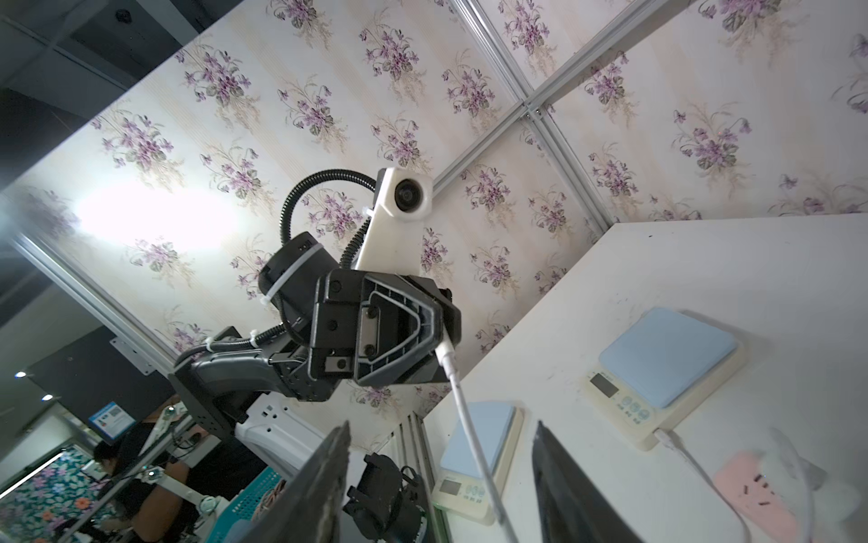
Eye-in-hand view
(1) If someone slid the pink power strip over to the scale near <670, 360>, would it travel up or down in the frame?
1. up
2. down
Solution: 1. up
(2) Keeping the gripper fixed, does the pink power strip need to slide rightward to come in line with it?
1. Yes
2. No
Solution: 2. No
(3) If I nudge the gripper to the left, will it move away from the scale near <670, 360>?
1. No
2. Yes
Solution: 2. Yes
